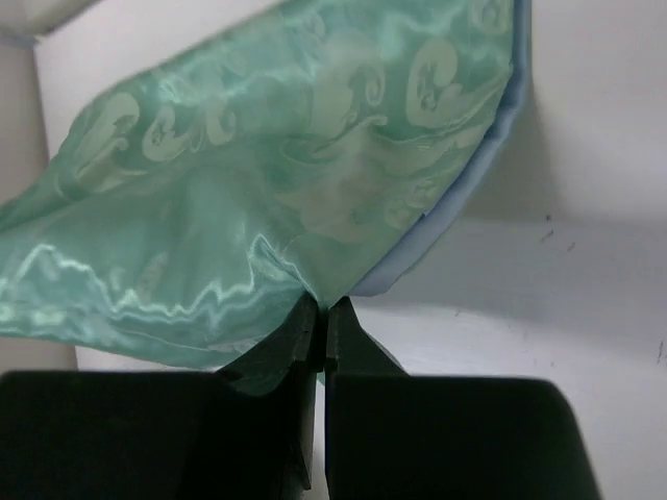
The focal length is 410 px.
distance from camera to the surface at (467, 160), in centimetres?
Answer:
approx. 25.0 centimetres
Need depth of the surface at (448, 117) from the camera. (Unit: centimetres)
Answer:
approx. 26.0 centimetres
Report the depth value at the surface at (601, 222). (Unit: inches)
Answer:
approx. 8.9 inches
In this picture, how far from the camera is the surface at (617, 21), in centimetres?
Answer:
approx. 21.0 centimetres
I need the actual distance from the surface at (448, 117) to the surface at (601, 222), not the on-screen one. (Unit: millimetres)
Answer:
approx. 109 millimetres
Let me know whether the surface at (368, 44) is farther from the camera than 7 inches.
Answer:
yes
